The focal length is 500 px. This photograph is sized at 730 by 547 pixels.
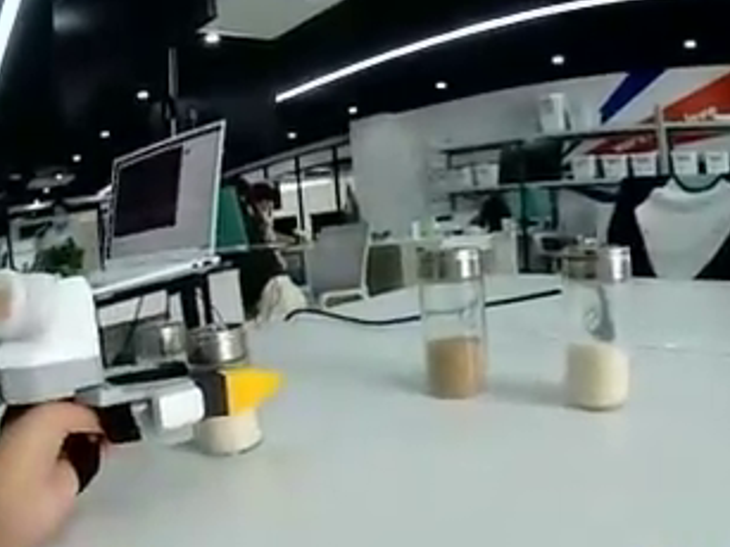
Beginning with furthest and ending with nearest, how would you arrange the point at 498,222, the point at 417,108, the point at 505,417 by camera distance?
the point at 417,108, the point at 498,222, the point at 505,417

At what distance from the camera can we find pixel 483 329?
409 millimetres

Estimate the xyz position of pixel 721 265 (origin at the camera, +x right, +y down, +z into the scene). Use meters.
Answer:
(0.803, -0.045, 0.933)

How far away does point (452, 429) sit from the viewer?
34.5 cm

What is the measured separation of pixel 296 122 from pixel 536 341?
5808 mm

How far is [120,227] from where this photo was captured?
95.0cm

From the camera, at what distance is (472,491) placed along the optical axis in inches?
10.02

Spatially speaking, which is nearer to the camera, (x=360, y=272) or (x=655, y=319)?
(x=655, y=319)

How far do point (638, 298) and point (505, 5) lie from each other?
160.23 inches

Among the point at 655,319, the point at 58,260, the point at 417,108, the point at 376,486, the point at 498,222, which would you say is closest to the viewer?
the point at 376,486

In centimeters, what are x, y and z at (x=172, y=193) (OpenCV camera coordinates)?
(-35.2, -15.3, 87.1)

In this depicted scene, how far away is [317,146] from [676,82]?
4.112m

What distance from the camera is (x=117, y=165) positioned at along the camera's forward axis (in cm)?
98.7

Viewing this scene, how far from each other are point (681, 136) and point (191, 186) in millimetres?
4805

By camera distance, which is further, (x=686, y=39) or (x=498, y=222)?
(x=498, y=222)

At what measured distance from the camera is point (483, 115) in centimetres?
554.8

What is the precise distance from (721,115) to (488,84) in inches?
103.69

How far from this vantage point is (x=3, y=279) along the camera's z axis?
214 mm

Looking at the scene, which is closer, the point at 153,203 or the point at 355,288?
the point at 153,203

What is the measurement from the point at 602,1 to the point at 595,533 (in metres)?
4.040

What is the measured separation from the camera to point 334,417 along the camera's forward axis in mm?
390

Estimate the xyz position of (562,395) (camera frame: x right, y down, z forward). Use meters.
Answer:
(0.162, 0.098, 0.382)

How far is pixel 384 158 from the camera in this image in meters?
5.930
